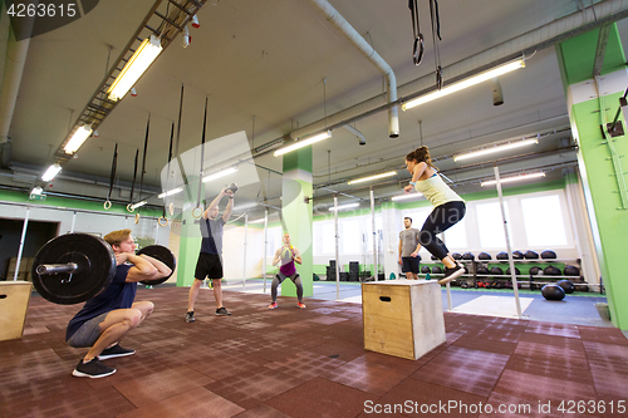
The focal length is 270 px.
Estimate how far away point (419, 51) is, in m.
2.243
